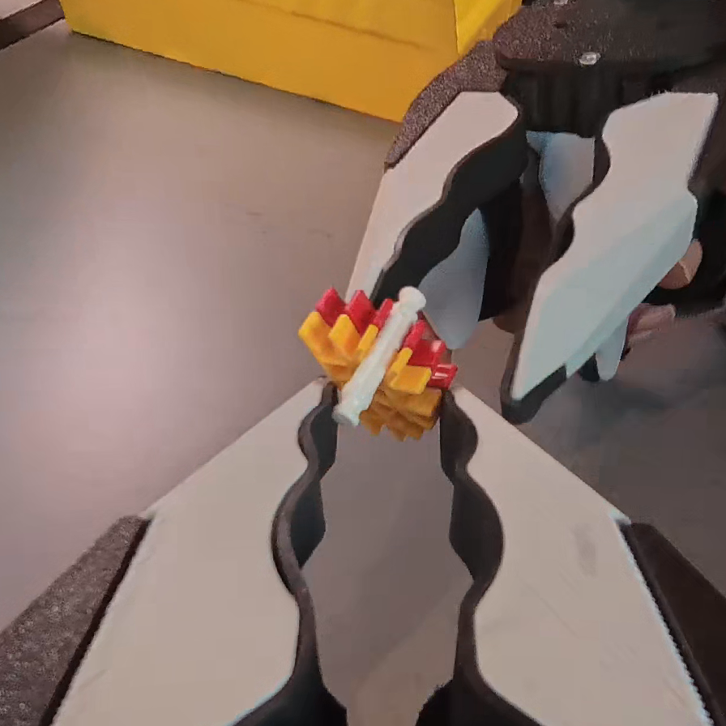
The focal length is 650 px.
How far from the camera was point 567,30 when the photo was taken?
8.19 inches

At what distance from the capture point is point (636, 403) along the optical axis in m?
0.29

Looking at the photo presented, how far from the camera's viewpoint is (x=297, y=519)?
0.10m

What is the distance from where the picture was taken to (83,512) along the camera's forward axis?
231 mm

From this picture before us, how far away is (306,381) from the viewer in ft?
0.94

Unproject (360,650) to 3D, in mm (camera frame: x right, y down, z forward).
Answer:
(-1, 93, 199)

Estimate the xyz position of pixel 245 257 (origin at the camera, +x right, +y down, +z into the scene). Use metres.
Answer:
(-0.058, -0.051, 0.347)

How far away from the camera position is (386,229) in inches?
6.71

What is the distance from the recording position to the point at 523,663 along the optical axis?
69mm

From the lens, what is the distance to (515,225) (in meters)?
0.21

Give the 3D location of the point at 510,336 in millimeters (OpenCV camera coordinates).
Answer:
(72, -11, 318)

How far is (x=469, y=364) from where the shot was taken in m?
0.30
